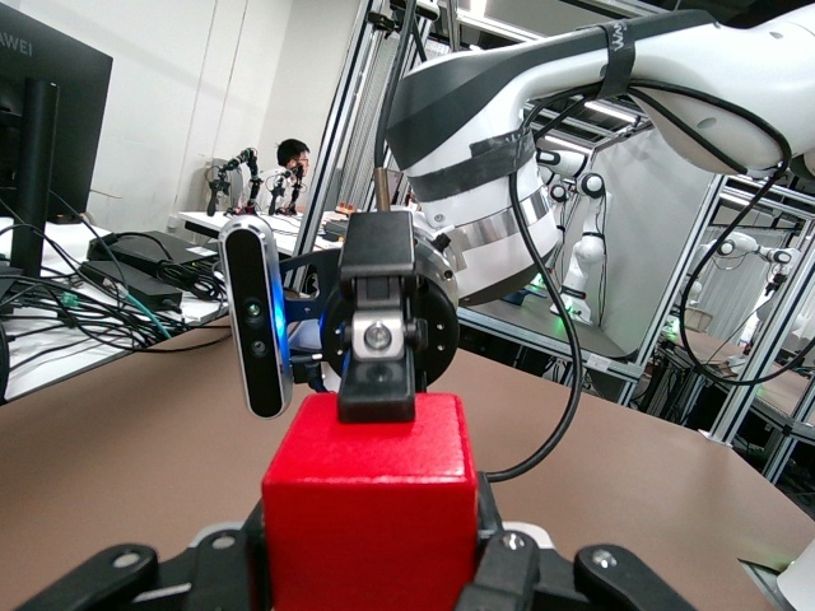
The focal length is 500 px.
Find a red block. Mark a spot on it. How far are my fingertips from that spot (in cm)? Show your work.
Where the fingertips would meet: at (380, 497), depth: about 16.4 cm
Red block: at (372, 503), depth: about 11.0 cm
Forward = object depth - fingertip depth = 11.0 - 16.4 = -5.4 cm
Right of the fingertips: about 0.2 cm
Down from the fingertips: about -1.9 cm
Straight-line distance = sqrt(forward^2 + right^2 + down^2) = sqrt((-5.4)^2 + 0.2^2 + (-1.9)^2) = 5.7 cm
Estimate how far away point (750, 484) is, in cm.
100.6
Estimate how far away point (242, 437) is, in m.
0.601
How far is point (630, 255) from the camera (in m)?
2.388
